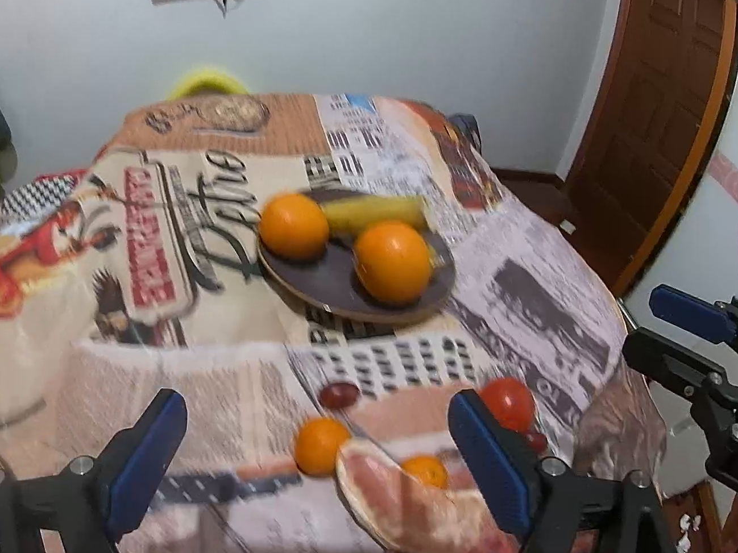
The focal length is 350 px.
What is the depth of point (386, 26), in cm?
106.6
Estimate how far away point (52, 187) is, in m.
0.625
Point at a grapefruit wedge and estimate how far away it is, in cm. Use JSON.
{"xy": [409, 504], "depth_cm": 16.5}
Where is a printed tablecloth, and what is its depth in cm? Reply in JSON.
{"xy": [182, 374], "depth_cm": 24.0}
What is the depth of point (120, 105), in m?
1.044
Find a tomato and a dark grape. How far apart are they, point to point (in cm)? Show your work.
Tomato: at (507, 403), depth ≈ 21.2 cm
Dark grape: at (339, 395), depth ≈ 23.0 cm
Gap in the image plane ≈ 11.8 cm
Depth gap = 23.0 − 21.2 = 1.8 cm
Distance = √(gap in the image plane² + depth gap²) = √(11.8² + 1.8²) = 11.9 cm
